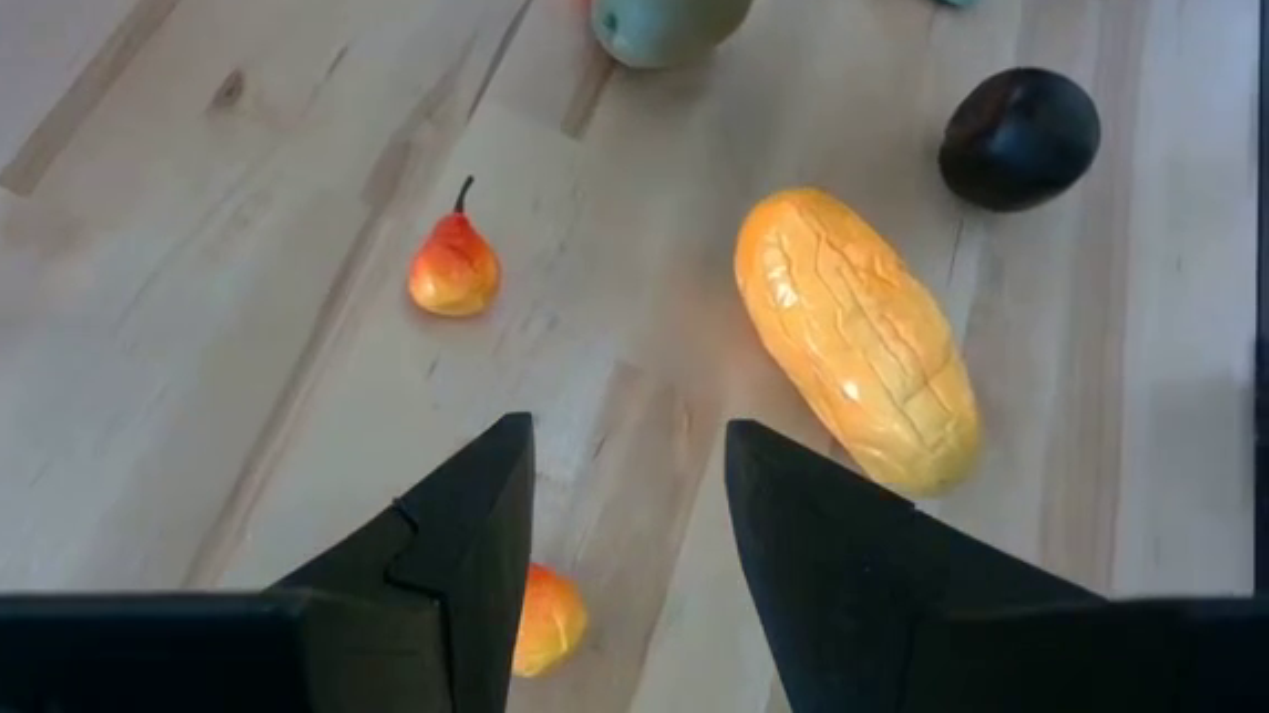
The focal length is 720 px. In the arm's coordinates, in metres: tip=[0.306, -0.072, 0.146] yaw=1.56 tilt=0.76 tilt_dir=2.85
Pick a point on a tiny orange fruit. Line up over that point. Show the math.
Tiny orange fruit: pixel (543, 614)
Where the gripper would land: (490, 532)
Error right in the picture ≈ 0.012 m
Error up in the picture ≈ -0.025 m
Picture right, in the arm's axes = (cos(yaw), sin(yaw)) = (cos(1.56), sin(1.56)) = (0.011, 1.000)
Picture up, in the arm's axes = (-sin(yaw), cos(yaw)) = (-1.000, 0.011)
Move = error right * picture right + error up * picture up = 0.012 * (0.011, 1.000) + (-0.025) * (-1.000, 0.011) = (0.025, 0.012) m
Target = tip + move = (0.306, -0.072) + (0.025, 0.012) = (0.331, -0.060) m
Distance to move = sqrt(0.025^2 + 0.012^2) = 0.028 m
Already lined up (within 0.02 m)? 0.028 >= 0.02, so no
